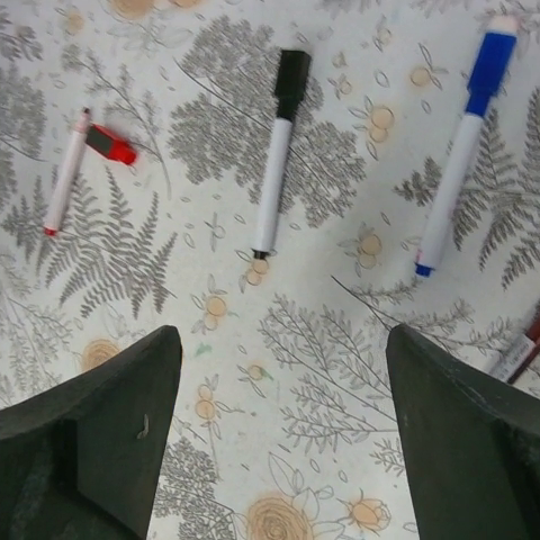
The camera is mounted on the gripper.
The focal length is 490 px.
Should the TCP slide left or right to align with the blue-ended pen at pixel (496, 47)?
right
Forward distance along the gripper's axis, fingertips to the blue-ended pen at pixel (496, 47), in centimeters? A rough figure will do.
11cm
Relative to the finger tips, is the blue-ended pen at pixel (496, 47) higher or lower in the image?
higher
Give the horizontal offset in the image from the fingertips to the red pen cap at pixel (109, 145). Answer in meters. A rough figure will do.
0.10m to the left
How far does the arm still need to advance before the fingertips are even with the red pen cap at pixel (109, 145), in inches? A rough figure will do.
6in
